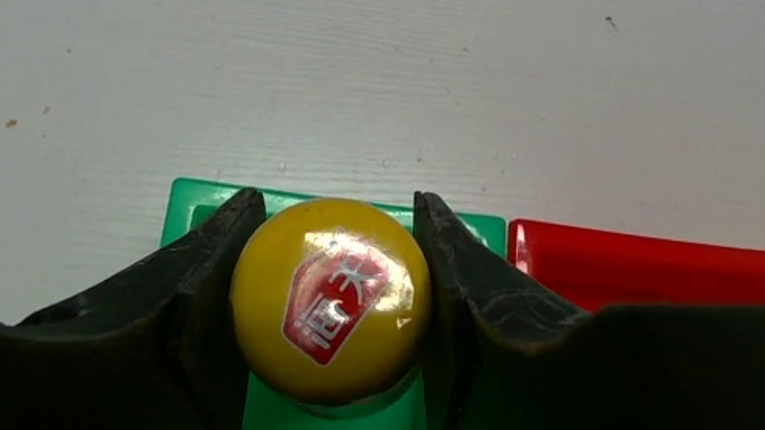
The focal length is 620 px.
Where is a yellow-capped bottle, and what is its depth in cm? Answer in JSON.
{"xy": [330, 282], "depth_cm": 9.5}
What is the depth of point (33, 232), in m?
0.28
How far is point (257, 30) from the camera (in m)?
0.32
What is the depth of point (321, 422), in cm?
26.3
